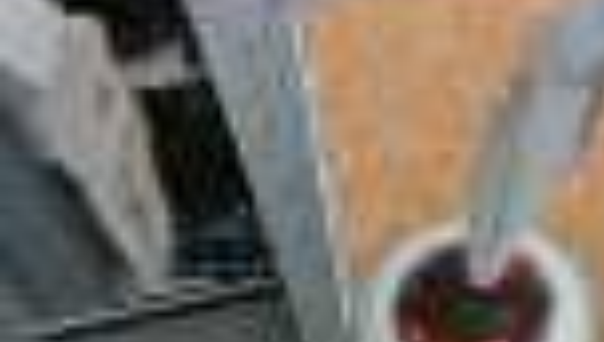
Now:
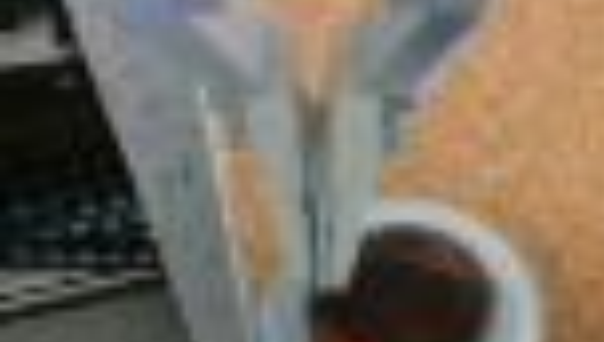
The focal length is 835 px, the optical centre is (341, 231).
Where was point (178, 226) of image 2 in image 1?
[294, 237]
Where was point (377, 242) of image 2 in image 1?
[454, 255]
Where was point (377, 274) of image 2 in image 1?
[453, 282]
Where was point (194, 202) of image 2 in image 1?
[309, 214]
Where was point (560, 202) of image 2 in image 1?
out of view
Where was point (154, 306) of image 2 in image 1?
[271, 313]
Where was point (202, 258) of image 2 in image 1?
[316, 267]
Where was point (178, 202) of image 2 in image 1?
[294, 214]
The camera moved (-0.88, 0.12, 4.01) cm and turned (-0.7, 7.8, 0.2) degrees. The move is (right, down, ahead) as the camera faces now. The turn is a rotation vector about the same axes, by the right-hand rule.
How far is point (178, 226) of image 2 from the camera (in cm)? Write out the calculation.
Same point in image 1: (294, 237)
Lens distortion: small
Corrected for the turn = (294, 237) rotated by (0.7, -7.8, -0.2) degrees = (178, 227)
Disparity in y = 227 − 226 = 1 px, too small to triangulate
Depth ≈ 122.9 cm
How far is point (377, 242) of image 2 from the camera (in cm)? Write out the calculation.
Same point in image 1: (454, 255)
Lens distortion: small
Corrected for the turn = (454, 255) rotated by (0.7, -7.8, -0.2) degrees = (340, 244)
Disparity in x = 340 − 377 = -37 px
Pixels from centre = 340 − 341 = -1 px
Depth = (focal length × move right − pixels from centre × move ahead) ÷ disparity = (835 × (-0.88) − (-1) × 4.01) ÷ (-37) = (-734.8 − (-4.01)) ÷ (-37) = -730.79 ÷ (-37) = 19.8 cm
